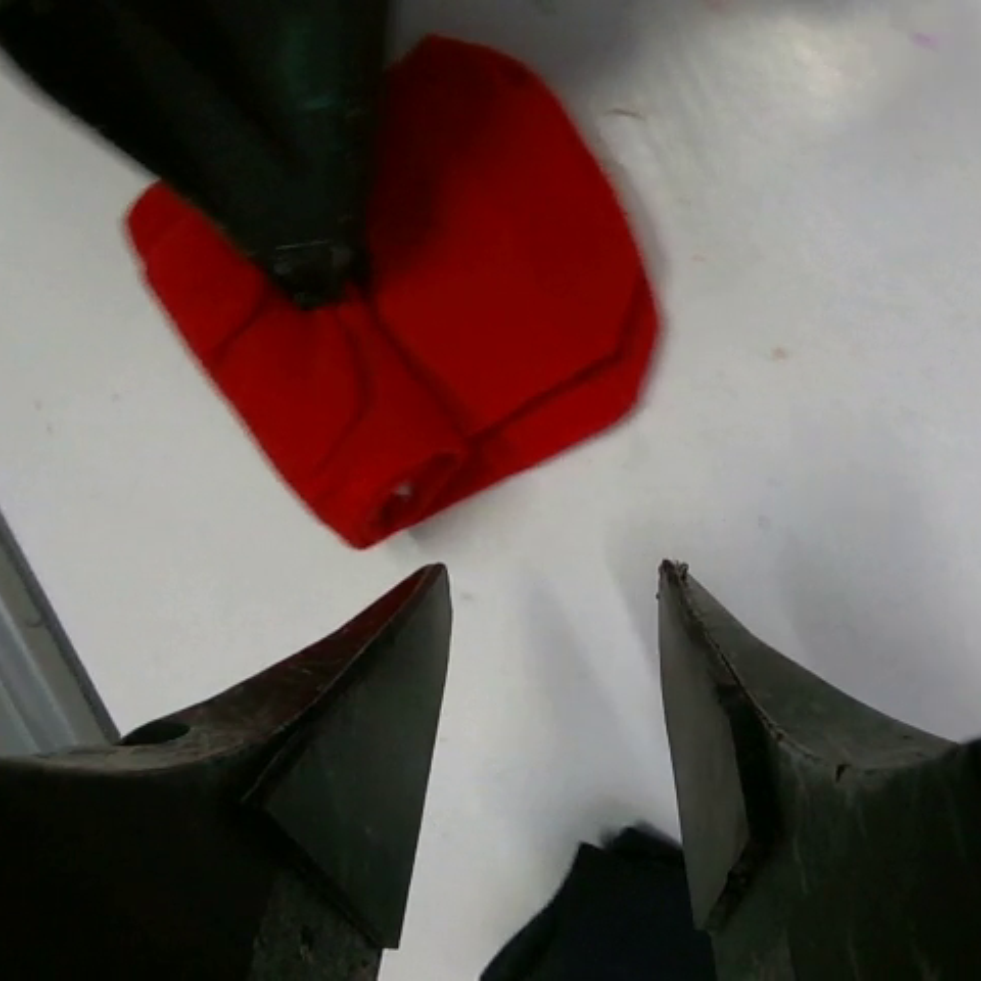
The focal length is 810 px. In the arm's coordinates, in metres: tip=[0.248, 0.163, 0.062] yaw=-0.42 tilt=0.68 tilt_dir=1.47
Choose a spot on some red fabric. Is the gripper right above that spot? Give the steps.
Red fabric: pixel (495, 342)
Going straight down, the gripper lands at: (613, 512)
Offset right in the image ≈ -0.026 m
Offset up in the image ≈ 0.042 m
Image right, in the arm's axes = (cos(yaw), sin(yaw)) = (cos(-0.42), sin(-0.42)) = (0.913, -0.408)
Image up, in the arm's axes = (-sin(yaw), cos(yaw)) = (0.408, 0.913)
Move = offset right × image right + offset up × image up = -0.026 × (0.913, -0.408) + 0.042 × (0.408, 0.913) = (-0.007, 0.049) m
Goal = tip + move = (0.248, 0.163) + (-0.007, 0.049) = (0.241, 0.212) m
Distance to move = √((-0.007)² + 0.049²) = 0.049 m
Lined up (within 0.02 m)? 0.049 ≥ 0.02, so no
